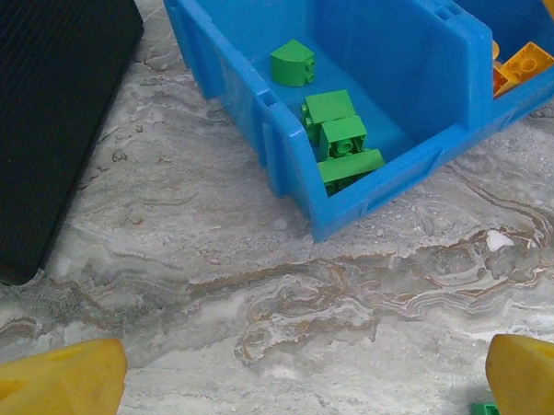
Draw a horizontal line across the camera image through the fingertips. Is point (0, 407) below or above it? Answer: below
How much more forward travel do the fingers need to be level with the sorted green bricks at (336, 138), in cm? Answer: 21.1 cm
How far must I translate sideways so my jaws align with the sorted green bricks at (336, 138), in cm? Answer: 2.5 cm right
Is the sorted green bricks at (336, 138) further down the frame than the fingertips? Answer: no
